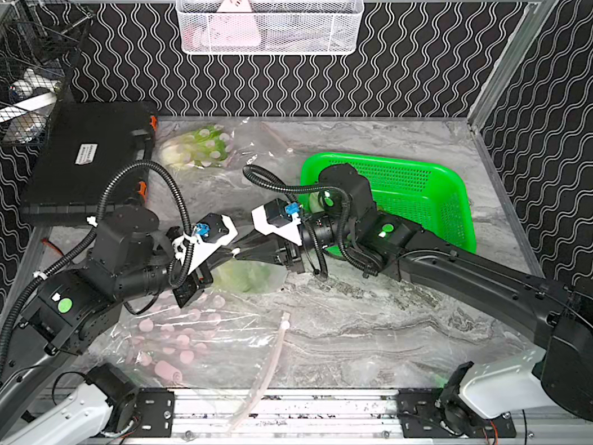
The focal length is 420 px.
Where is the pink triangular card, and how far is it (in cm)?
(235, 23), 88.2 cm
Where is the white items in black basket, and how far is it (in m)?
(32, 98), 0.765 m
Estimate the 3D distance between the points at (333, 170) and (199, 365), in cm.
49.1
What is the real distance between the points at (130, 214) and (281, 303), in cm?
49.0
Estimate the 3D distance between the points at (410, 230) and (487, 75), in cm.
78.1
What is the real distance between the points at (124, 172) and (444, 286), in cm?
41.6
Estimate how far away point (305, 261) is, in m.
0.95
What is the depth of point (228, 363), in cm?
81.6
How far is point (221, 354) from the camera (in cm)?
83.2
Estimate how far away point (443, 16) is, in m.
1.02
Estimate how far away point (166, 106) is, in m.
1.24
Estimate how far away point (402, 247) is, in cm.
56.2
